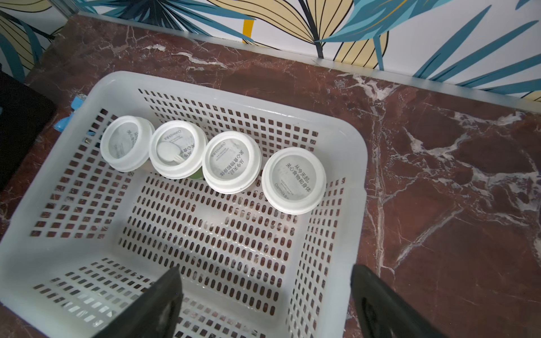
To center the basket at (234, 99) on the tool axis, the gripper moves 3.8 centimetres left and 5.4 centimetres up.
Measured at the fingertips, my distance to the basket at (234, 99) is 17.6 centimetres.
